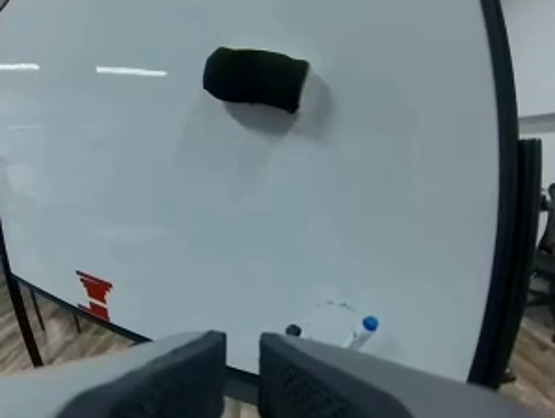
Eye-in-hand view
In the real world, how wide is the black eraser (centimetres)? Format: JSON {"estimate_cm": 5.4}
Please report the distance between the lens and the black eraser. Answer in centimetres. Format: JSON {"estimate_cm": 27.7}
